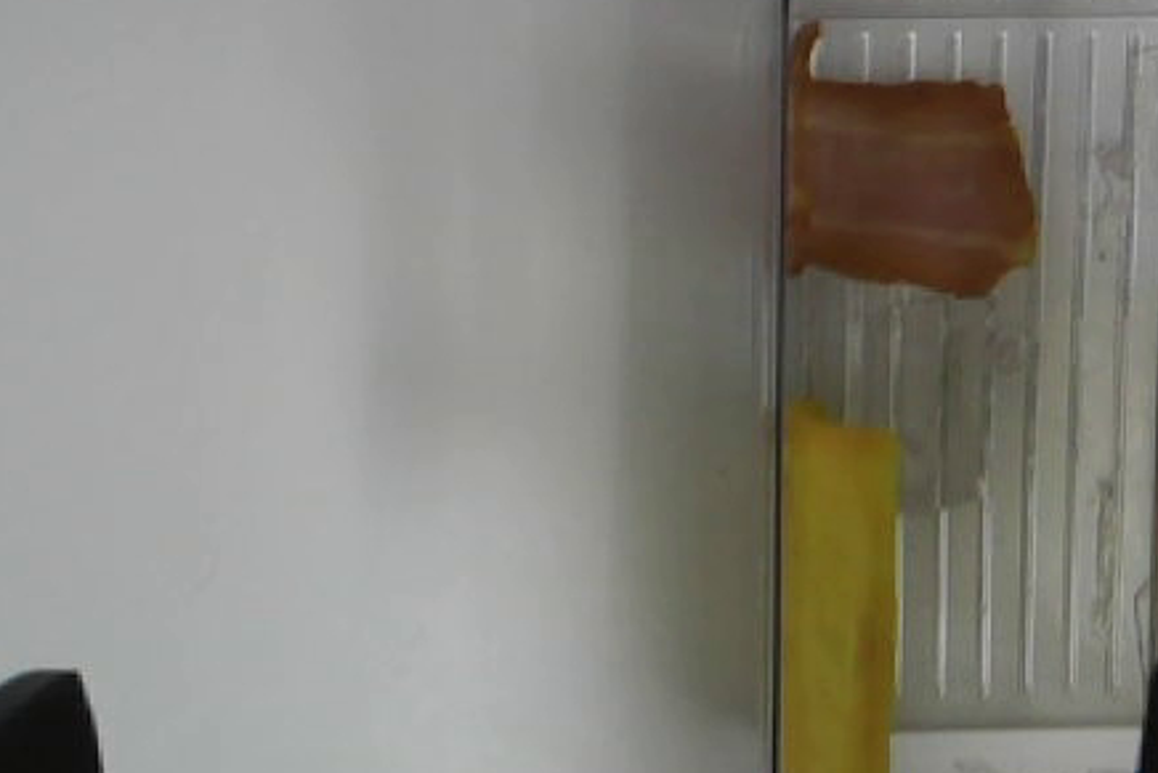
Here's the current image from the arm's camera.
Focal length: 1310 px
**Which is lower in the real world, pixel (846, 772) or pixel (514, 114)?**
Pixel (514, 114)

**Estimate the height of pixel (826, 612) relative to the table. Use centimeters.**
About 6.6 cm

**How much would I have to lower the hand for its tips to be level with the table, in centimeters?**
About 20.4 cm

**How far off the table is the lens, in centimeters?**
About 32.3 cm

